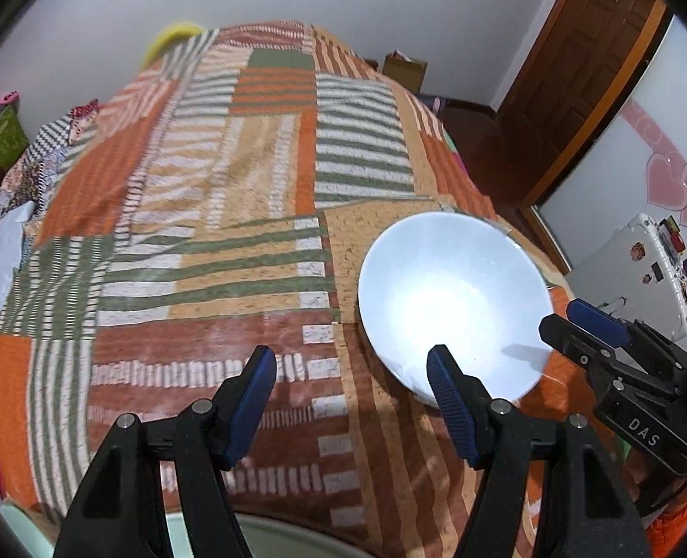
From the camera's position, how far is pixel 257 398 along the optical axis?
0.089m

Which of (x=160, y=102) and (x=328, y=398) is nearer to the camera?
(x=328, y=398)

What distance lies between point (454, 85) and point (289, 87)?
70.97 inches

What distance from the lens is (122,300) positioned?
0.176 metres

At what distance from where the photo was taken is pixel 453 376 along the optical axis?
0.286 feet

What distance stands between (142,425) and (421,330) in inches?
7.30

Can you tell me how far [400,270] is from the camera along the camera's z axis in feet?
0.653

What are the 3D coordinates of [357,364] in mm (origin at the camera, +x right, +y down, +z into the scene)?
(9, 55, 177)

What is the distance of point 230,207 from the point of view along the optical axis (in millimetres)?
260

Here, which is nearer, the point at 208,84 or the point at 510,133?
the point at 208,84

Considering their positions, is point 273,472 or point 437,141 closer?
point 273,472

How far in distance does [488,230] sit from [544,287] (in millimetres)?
63

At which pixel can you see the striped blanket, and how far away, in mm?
(205, 238), 221 mm

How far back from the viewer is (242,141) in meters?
0.282

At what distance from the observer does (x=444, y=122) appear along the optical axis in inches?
60.28

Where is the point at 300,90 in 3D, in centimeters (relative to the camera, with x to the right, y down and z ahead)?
(-6.2, -26.4, 33.0)

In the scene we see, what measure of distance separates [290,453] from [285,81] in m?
0.437

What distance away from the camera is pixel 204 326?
175 mm
